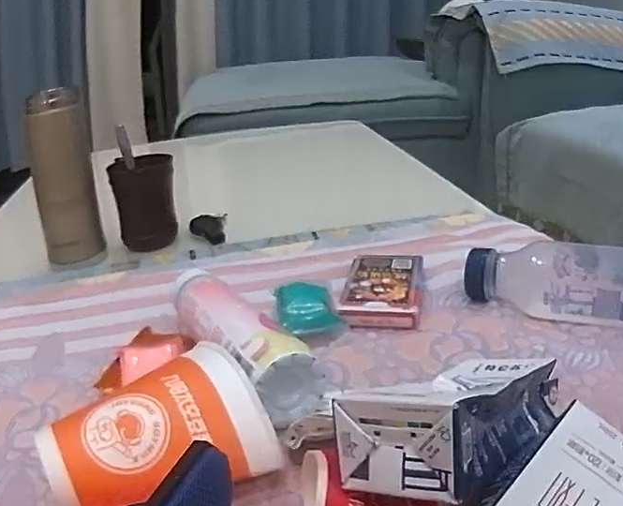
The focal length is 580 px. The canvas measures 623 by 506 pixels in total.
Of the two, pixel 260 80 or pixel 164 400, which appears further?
pixel 260 80

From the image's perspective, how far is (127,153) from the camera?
0.56 meters

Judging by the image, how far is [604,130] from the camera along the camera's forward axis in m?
0.95

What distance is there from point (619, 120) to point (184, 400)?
102.0 centimetres

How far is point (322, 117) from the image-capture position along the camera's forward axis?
1.33m

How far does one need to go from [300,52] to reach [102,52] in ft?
2.67

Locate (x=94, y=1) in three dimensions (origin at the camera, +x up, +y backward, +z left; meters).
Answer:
(0.982, -2.039, 0.913)

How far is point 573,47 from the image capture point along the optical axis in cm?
115.3

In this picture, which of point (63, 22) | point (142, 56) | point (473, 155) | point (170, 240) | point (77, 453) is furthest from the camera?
point (142, 56)

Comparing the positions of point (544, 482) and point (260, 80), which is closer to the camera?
point (544, 482)

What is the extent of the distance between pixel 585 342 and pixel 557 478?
0.19 meters

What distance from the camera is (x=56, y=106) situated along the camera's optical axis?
0.54m

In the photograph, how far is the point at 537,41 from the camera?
3.754ft

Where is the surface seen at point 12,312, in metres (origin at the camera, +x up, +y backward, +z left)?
(-0.050, -0.496, 0.289)

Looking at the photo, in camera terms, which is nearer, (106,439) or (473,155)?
(106,439)

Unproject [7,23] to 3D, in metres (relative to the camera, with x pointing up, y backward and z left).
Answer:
(0.909, -1.977, 1.278)

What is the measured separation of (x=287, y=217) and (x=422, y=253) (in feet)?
0.67

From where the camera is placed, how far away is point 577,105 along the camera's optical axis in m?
1.20

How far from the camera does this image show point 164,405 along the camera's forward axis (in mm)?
277

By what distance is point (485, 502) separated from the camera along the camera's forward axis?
0.648 feet

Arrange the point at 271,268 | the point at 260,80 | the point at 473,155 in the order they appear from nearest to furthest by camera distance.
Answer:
the point at 271,268
the point at 473,155
the point at 260,80

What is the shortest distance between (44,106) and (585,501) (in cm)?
56.8

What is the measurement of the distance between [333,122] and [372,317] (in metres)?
0.90
